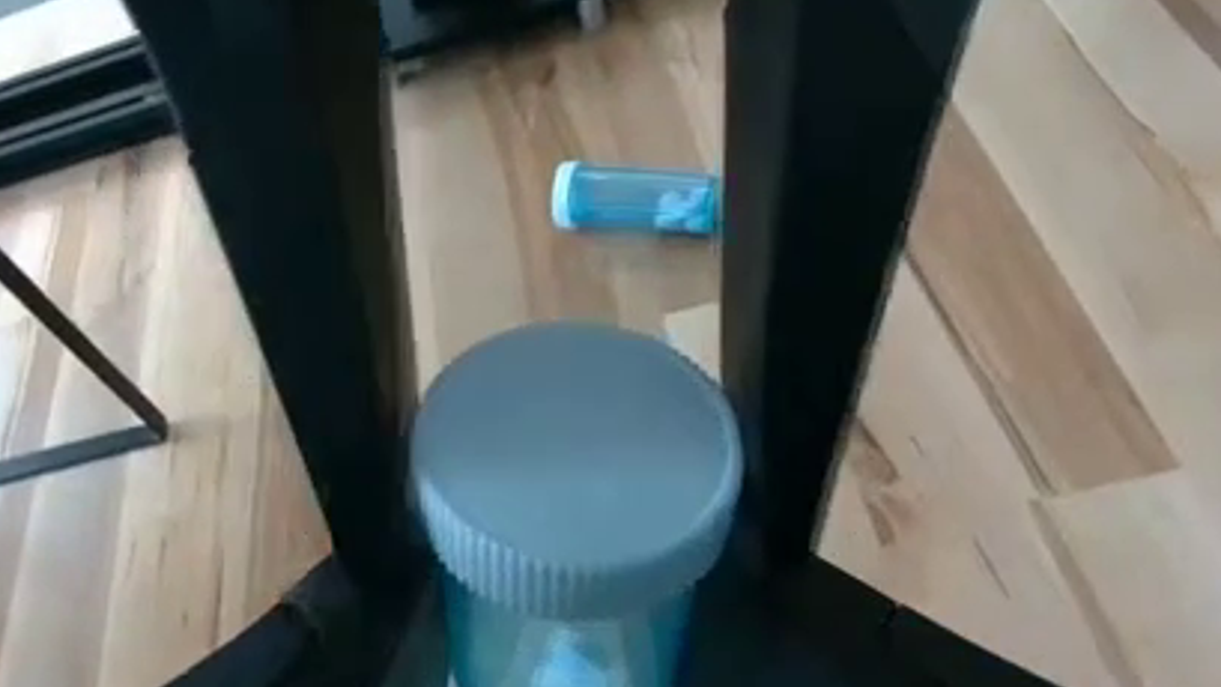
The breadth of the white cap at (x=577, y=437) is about 2.7cm.
